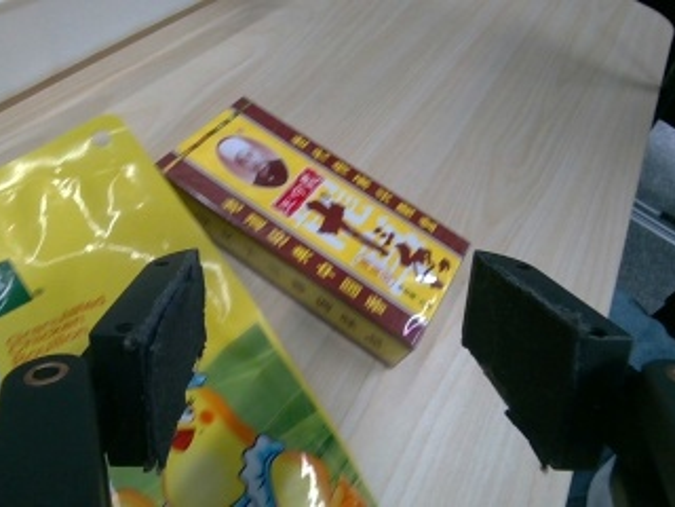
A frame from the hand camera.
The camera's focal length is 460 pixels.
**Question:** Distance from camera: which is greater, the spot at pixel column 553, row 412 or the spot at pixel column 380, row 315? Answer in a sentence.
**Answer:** The spot at pixel column 380, row 315 is more distant.

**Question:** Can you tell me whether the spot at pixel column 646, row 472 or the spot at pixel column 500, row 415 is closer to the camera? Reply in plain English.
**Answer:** The spot at pixel column 646, row 472, by the look of it.

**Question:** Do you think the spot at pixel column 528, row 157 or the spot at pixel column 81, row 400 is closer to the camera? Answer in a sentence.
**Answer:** The spot at pixel column 81, row 400 is closest.

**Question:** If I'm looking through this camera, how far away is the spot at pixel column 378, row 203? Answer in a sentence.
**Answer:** The camera is 19.1 centimeters from the spot at pixel column 378, row 203.

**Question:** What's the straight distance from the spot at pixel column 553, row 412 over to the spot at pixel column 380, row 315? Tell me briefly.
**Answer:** Around 9.0 centimeters, point to point.

